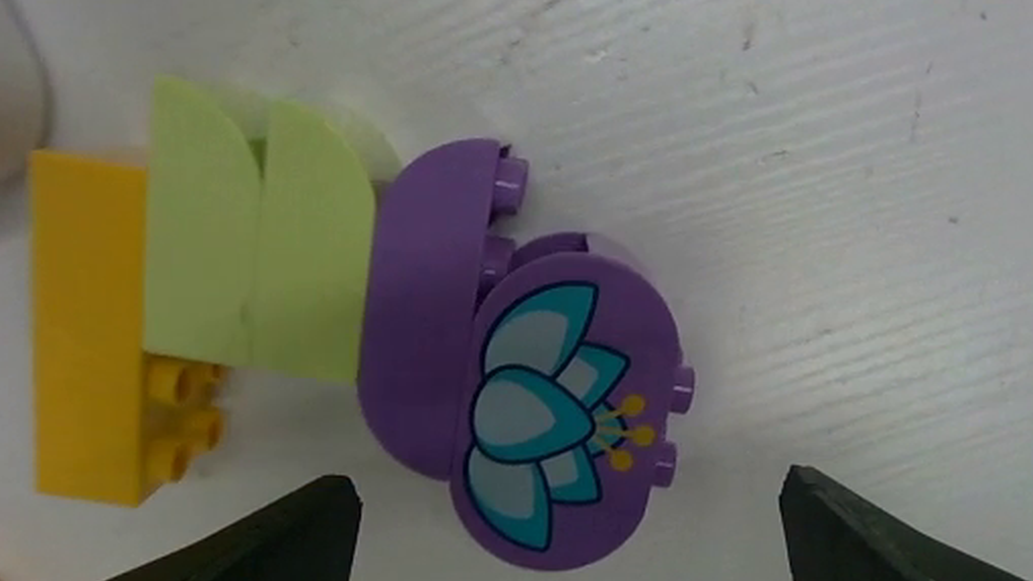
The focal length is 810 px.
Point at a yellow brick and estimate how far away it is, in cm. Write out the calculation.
Position in the image: (126, 417)
Edge pixels: (124, 166), (130, 505)
Size in pixels = sqrt((130 - 124)^2 + (505 - 166)^2) = 339 px
Actual size ≈ 6.4 cm
Depth = focal length * actual size / size in pixels = 810 * 6.4 / 339 = 15.3 cm
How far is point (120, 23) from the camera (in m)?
0.155
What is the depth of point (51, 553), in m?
0.188
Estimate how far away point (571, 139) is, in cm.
16.6
